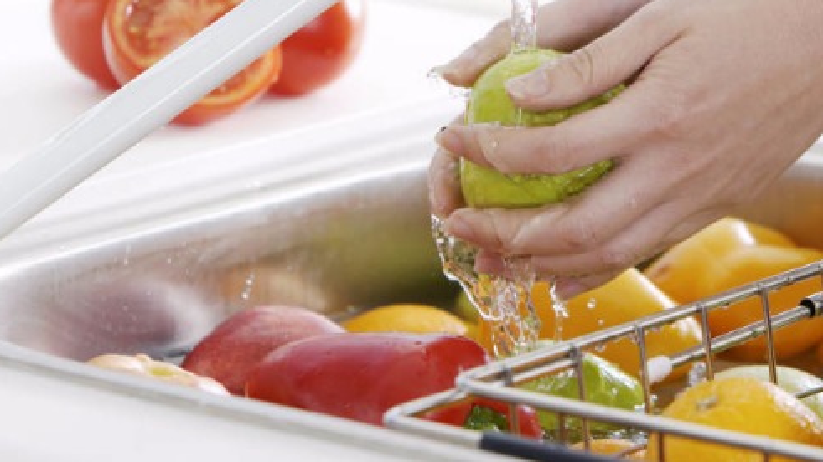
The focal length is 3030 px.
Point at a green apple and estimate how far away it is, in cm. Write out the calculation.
Location: (510, 114)
Endpoints: (513, 52), (527, 206)
Apparent size = √((527 - 513)² + (206 - 52)²) = 155 px
Actual size ≈ 5.5 cm
Distance from the camera = focal length × actual size / apparent size = 3030 × 5.5 / 155 = 107.5 cm
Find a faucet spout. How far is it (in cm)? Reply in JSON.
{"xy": [243, 44], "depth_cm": 99.1}
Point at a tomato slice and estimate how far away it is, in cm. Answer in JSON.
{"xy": [176, 22], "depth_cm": 137.4}
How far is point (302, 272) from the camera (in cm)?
125.6
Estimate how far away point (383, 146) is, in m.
1.305
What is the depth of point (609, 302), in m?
1.199
